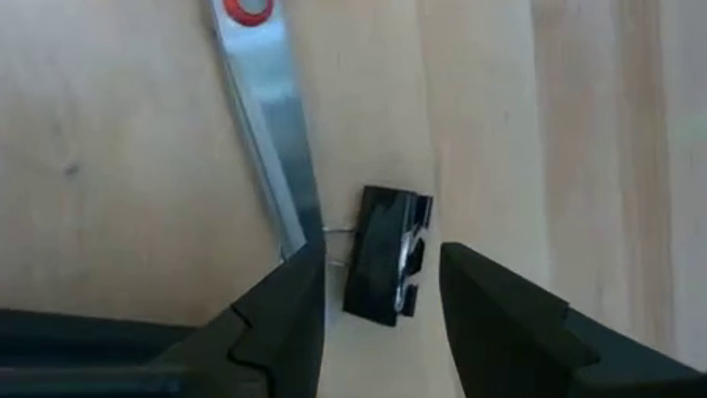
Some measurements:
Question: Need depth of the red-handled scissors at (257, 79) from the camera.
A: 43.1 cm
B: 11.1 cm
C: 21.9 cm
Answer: B

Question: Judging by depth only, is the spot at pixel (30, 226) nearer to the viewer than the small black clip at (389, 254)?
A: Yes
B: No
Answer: A

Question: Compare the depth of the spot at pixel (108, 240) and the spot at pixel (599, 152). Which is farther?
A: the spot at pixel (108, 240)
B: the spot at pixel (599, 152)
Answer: B

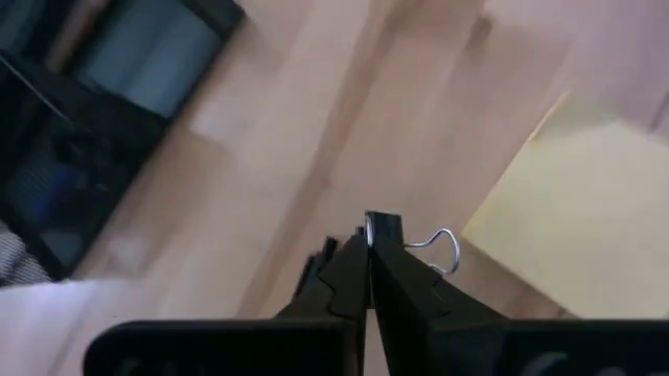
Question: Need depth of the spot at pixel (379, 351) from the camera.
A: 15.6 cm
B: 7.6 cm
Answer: A

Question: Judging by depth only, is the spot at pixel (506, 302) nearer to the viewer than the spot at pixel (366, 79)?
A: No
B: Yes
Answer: B

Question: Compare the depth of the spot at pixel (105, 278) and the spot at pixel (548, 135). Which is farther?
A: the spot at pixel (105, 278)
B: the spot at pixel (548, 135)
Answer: A

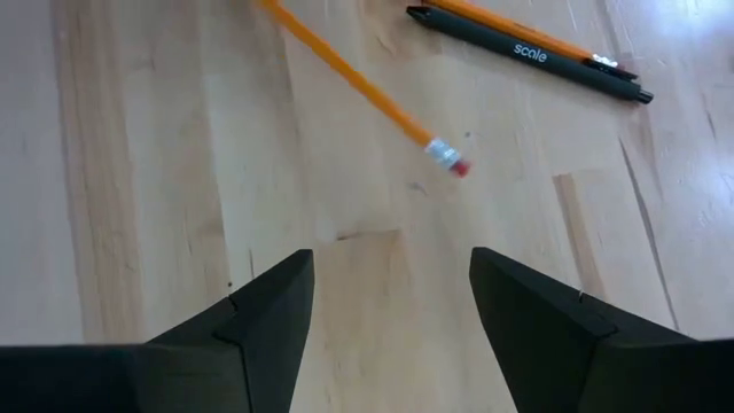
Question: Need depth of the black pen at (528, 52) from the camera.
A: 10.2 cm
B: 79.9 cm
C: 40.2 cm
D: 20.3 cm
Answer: D

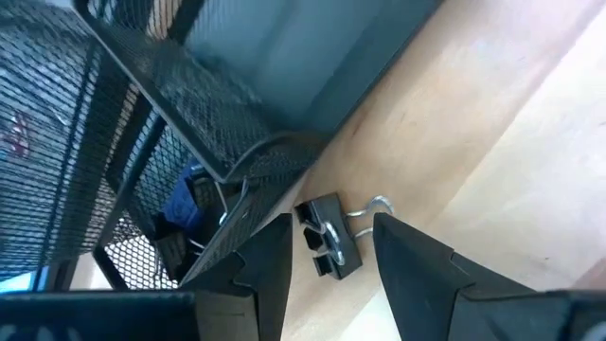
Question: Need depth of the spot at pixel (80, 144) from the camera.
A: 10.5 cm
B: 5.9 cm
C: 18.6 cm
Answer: C

